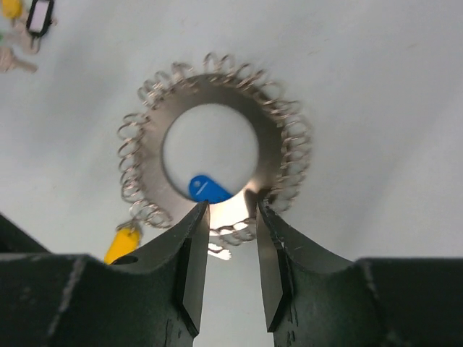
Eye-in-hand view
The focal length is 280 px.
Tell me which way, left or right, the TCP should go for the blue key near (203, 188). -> Left, that's it.
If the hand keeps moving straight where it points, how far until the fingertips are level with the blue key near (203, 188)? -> About 6.8 cm along the axis.
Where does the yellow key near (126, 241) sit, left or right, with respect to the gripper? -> Left.
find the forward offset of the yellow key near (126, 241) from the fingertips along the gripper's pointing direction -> Around 3.6 cm forward.
